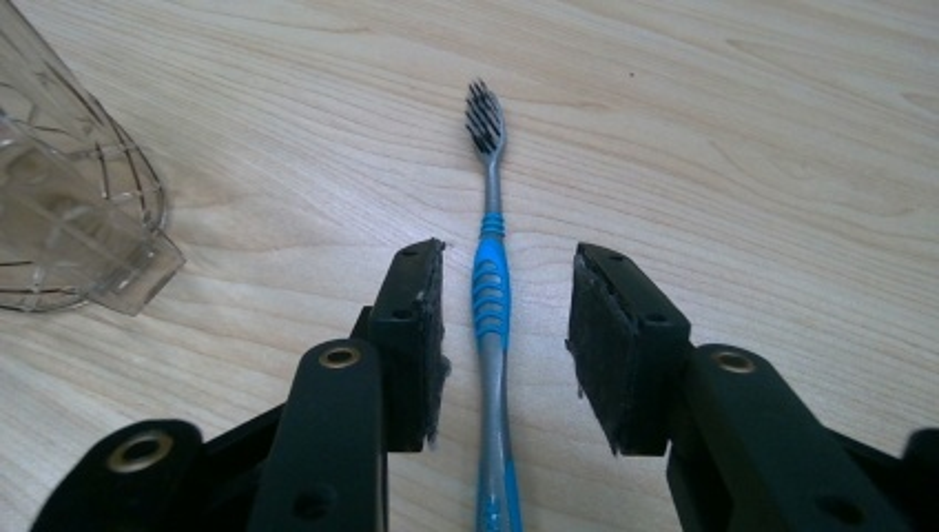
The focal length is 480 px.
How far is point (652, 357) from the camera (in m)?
0.07
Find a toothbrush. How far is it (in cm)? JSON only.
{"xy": [490, 289], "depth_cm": 15.4}
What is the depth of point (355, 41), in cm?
21.7
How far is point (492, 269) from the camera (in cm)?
15.7
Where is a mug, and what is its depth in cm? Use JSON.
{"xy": [67, 211], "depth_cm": 10.5}
